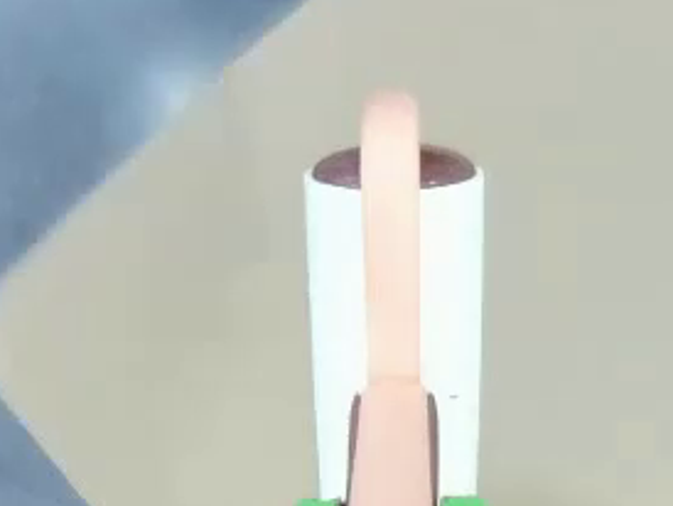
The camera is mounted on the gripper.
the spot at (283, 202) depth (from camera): 53.3 cm
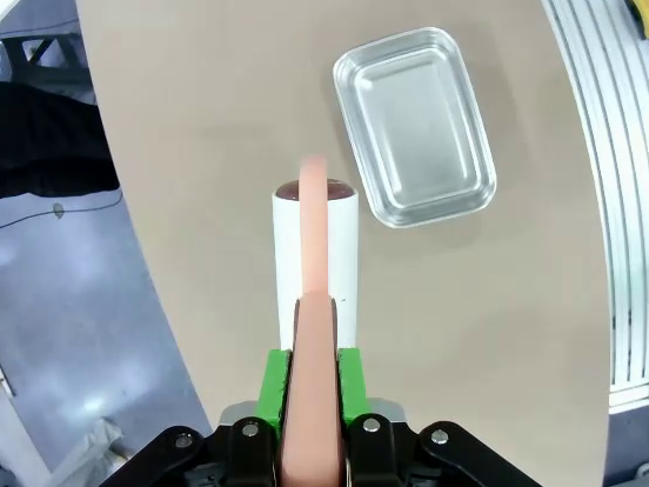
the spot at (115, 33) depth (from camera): 51.7 cm
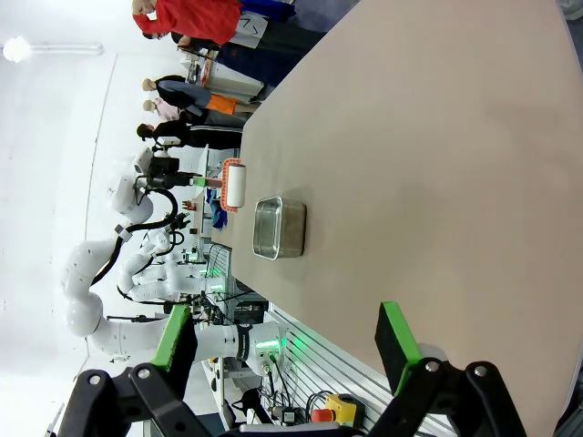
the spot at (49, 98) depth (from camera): 434.9 cm
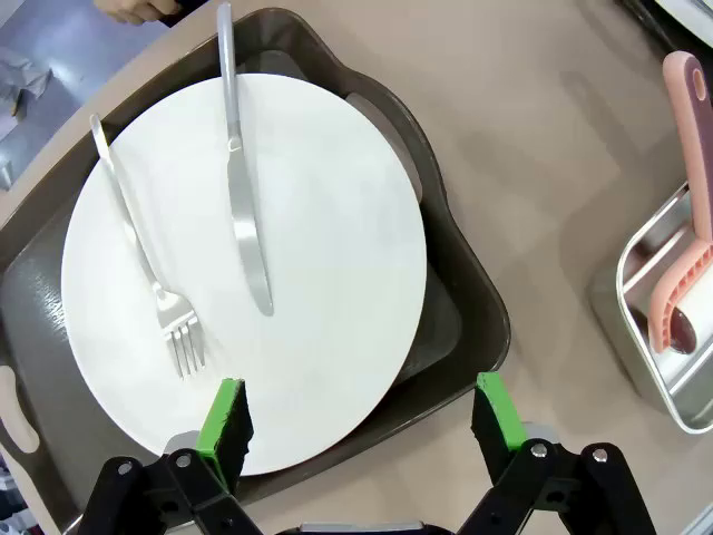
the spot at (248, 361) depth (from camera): 23.2 cm
